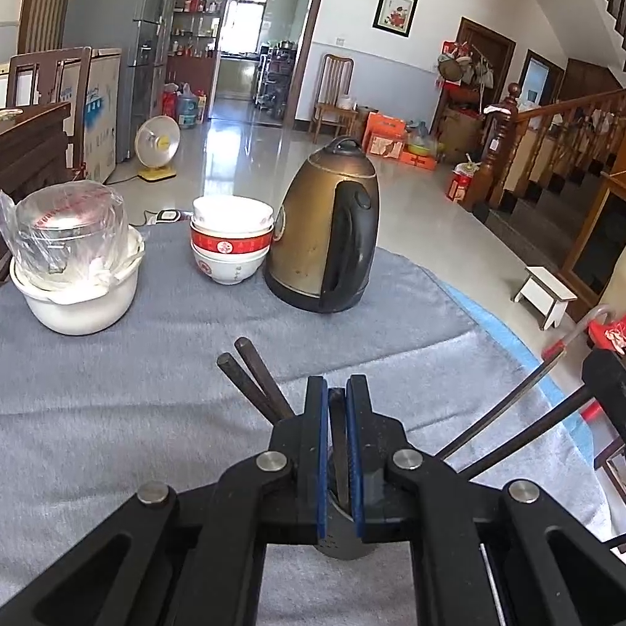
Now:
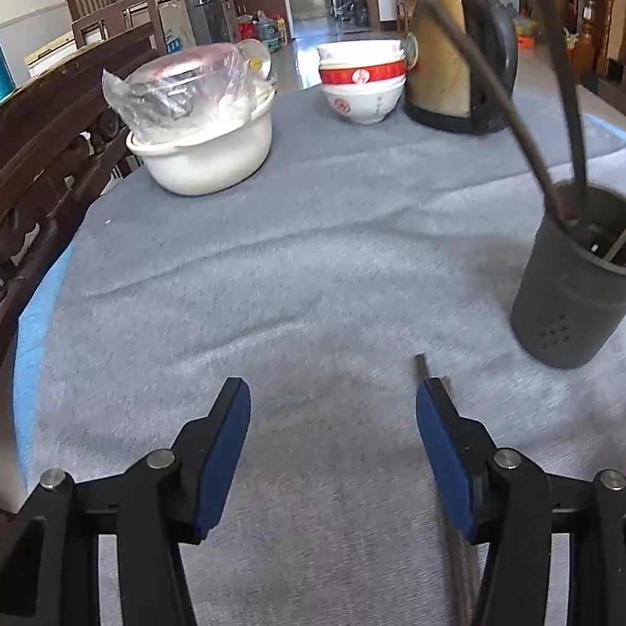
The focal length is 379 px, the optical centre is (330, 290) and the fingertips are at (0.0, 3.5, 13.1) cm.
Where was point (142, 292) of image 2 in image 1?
[10, 428]
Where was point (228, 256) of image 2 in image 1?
[80, 413]
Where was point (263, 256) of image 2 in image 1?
[108, 423]
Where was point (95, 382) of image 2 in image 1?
out of view
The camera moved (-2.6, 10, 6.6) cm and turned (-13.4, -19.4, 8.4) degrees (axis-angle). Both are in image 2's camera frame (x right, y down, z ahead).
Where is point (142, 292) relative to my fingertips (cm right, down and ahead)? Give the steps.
In image 1: (10, 428)
Lens distortion: too large to triangulate
Depth by eye: about 31.5 cm
Right of the camera: about -17.1 cm
Down from the camera: about 0.2 cm
Offset = (right, down, depth) - fingertips = (-17.1, 0.2, 31.5) - (0.0, 3.5, 13.1) = (-17.1, -3.3, 18.4) cm
Between the fingers? no
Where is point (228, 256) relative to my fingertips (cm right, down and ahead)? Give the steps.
In image 1: (80, 413)
Lens distortion: too large to triangulate
Depth by eye: about 33.0 cm
Right of the camera: about -9.1 cm
Down from the camera: about -3.1 cm
Offset = (right, down, depth) - fingertips = (-9.1, -3.1, 33.0) - (0.0, 3.5, 13.1) = (-9.1, -6.6, 19.9) cm
Between the fingers? no
